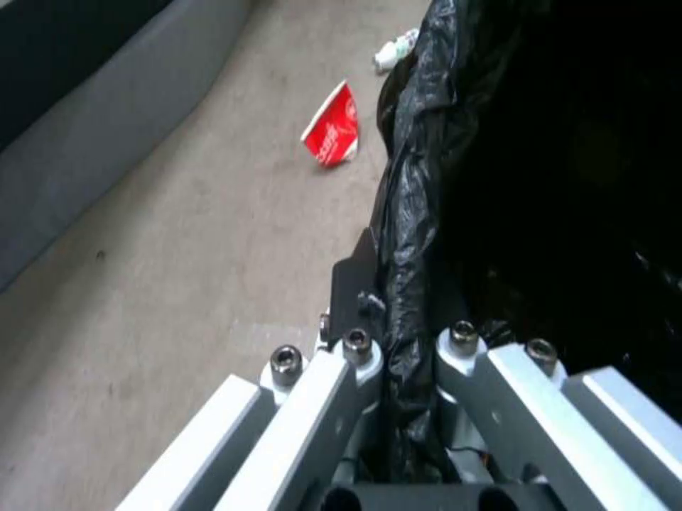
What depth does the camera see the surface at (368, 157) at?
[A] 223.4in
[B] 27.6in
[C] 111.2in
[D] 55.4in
[B] 27.6in

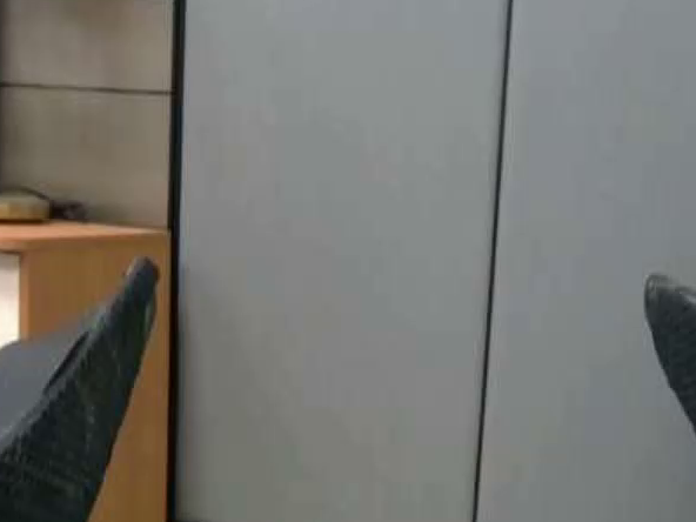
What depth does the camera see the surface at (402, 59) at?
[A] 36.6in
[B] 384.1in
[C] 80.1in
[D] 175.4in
[A] 36.6in

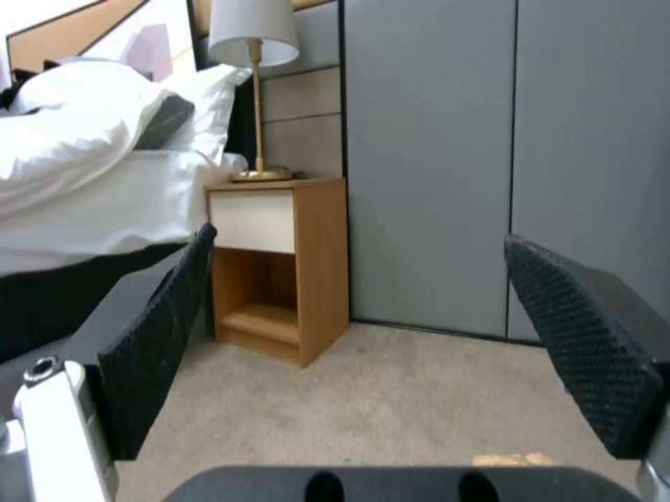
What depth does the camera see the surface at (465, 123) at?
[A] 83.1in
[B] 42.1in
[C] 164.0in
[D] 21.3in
[B] 42.1in

